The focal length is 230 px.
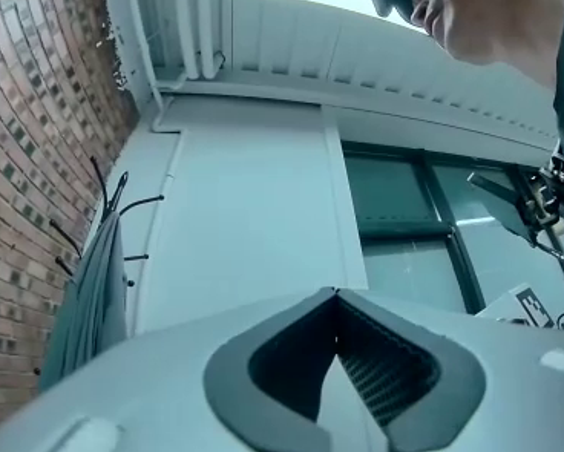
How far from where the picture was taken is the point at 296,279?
3.573ft

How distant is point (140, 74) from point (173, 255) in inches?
48.64

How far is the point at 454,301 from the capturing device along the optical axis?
4.512 ft

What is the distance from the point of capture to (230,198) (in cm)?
124.9

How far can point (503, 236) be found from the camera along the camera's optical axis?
5.254 ft

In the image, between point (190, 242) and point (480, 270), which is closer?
point (190, 242)

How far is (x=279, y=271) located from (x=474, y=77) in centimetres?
228.7

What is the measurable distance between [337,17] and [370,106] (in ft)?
2.361

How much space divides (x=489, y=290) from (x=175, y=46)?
121.60 inches

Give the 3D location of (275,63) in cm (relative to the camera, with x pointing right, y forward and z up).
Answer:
(-10.2, 150.2, 121.8)

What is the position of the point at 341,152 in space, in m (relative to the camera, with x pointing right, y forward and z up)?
(0.375, 1.410, 0.475)

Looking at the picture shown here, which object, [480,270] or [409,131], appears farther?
[409,131]

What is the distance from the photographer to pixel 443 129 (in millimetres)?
1679

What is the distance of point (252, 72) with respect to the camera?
5.084ft

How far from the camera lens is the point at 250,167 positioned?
1343mm

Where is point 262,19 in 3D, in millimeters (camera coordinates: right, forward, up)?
(-201, 1190, 1356)

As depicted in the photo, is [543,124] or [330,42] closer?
[330,42]

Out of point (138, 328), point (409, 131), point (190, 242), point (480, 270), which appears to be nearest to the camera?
point (138, 328)

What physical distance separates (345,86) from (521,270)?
7.732 ft

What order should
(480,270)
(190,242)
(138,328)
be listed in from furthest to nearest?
(480,270)
(190,242)
(138,328)

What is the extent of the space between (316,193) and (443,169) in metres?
1.592

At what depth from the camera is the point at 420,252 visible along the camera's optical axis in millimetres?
1522

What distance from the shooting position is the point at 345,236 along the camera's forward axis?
1.163m
